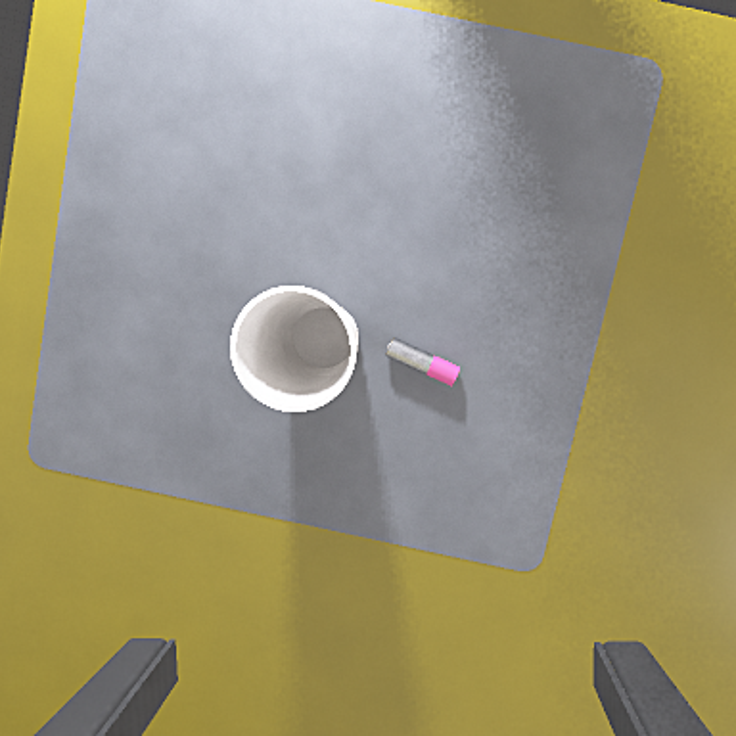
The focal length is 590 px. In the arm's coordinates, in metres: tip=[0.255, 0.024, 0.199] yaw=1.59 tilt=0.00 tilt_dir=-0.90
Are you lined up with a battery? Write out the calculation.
Battery: at (422, 361)
Spot straight below the gripper: (416, 404)
Offset right in the picture ≈ 0.005 m
Offset up in the picture ≈ 0.032 m
Picture right, in the arm's axes = (cos(yaw), sin(yaw)) = (cos(1.59), sin(1.59)) = (-0.019, 1.000)
Picture up, in the arm's axes = (-sin(yaw), cos(yaw)) = (-1.000, -0.019)
Move = offset right · picture right + offset up · picture up = 0.005 · (-0.019, 1.000) + 0.032 · (-1.000, -0.019) = (-0.032, 0.004) m
Target = tip + move = (0.255, 0.024) + (-0.032, 0.004) = (0.223, 0.028) m
Length of the move = √((-0.032)² + 0.004²) = 0.032 m
Lined up (within 0.02 m)? 0.032 ≥ 0.02, so no
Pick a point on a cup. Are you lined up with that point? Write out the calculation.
Cup: at (294, 347)
Spot straight below the gripper: (416, 404)
Offset right in the picture ≈ -0.083 m
Offset up in the picture ≈ 0.042 m
Picture right, in the arm's axes = (cos(yaw), sin(yaw)) = (cos(1.59), sin(1.59)) = (-0.019, 1.000)
Picture up, in the arm's axes = (-sin(yaw), cos(yaw)) = (-1.000, -0.019)
Move = offset right · picture right + offset up · picture up = -0.083 · (-0.019, 1.000) + 0.042 · (-1.000, -0.019) = (-0.040, -0.084) m
Target = tip + move = (0.255, 0.024) + (-0.040, -0.084) = (0.215, -0.060) m
Length of the move = √((-0.040)² + (-0.084)²) = 0.093 m
Lined up (within 0.02 m)? 0.093 ≥ 0.02, so no
